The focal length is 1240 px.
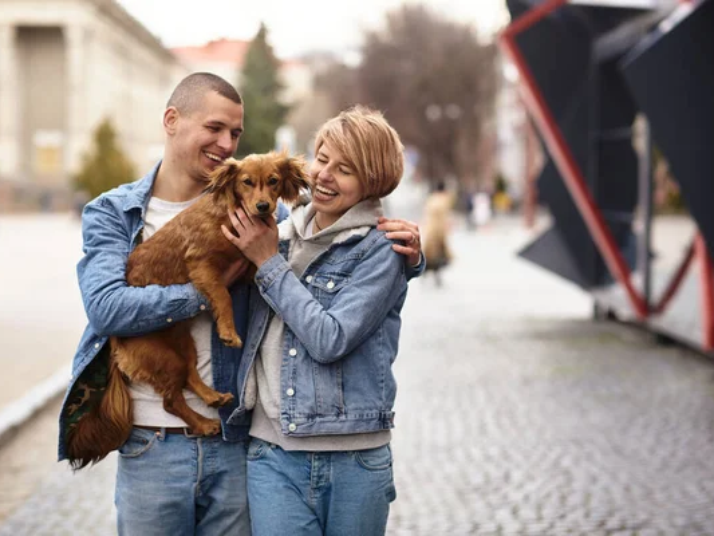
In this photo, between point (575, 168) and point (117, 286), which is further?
point (575, 168)

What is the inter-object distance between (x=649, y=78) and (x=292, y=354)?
8.18m

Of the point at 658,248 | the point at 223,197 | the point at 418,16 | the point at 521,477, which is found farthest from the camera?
the point at 418,16

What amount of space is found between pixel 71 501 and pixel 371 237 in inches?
169

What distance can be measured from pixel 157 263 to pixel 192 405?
1.27 feet

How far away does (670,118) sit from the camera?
1075cm

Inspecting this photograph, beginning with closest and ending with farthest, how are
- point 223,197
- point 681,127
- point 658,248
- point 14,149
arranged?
point 223,197, point 681,127, point 658,248, point 14,149

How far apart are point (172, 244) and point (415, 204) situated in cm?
7665

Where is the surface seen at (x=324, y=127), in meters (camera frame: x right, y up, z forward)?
(-0.08, 0.36, 3.19)

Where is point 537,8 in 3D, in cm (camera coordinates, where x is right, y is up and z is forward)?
(212, 304, 1454)

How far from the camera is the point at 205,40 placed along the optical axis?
13.1 ft

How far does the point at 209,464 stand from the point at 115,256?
1.98 feet

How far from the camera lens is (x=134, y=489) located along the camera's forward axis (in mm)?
3278

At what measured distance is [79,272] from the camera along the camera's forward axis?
3337 millimetres

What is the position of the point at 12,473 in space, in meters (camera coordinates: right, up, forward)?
(-2.17, -1.29, 7.76)

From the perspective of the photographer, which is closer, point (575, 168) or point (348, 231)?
point (348, 231)

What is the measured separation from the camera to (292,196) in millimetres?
3170

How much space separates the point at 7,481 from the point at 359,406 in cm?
495

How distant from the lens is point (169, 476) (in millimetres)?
3252

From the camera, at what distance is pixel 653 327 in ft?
44.2

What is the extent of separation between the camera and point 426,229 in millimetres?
23002

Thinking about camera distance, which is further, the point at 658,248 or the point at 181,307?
the point at 658,248

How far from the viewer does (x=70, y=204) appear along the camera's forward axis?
70.6m
